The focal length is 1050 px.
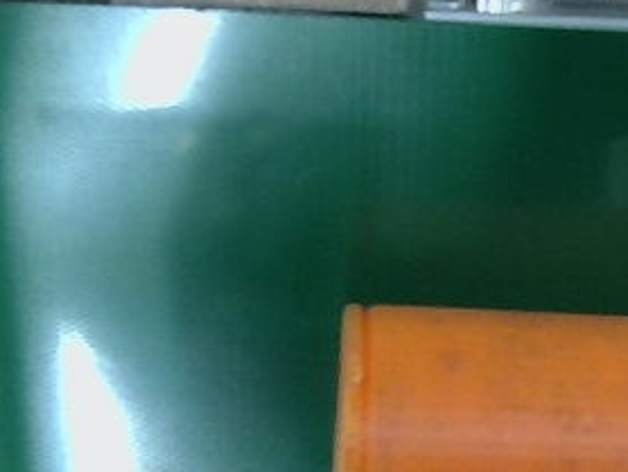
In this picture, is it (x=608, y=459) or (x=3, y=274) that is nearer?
(x=608, y=459)

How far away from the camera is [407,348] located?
16.1 cm

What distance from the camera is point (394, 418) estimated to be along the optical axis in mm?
154

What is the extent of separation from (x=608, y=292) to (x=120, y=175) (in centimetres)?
8.5

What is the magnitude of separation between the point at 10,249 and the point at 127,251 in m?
0.019

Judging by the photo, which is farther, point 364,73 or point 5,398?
point 5,398

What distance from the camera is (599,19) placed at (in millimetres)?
164

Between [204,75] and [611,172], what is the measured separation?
0.227 ft

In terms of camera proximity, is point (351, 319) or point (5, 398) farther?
point (5, 398)

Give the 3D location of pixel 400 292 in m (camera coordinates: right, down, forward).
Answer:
(0.015, 0.010, 0.181)

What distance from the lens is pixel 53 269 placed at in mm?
184

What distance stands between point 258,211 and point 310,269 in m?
0.013

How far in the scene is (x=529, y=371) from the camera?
158 mm

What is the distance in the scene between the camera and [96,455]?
195 millimetres

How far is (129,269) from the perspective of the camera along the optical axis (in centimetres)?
18.3

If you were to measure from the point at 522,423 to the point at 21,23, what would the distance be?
99 mm

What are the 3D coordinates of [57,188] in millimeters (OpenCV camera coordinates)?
(-41, -8, 179)

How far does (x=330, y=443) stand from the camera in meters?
0.192

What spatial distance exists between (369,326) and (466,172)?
0.102 ft

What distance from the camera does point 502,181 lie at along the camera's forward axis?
0.572ft

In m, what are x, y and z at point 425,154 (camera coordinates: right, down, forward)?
(0.019, -0.014, 0.174)
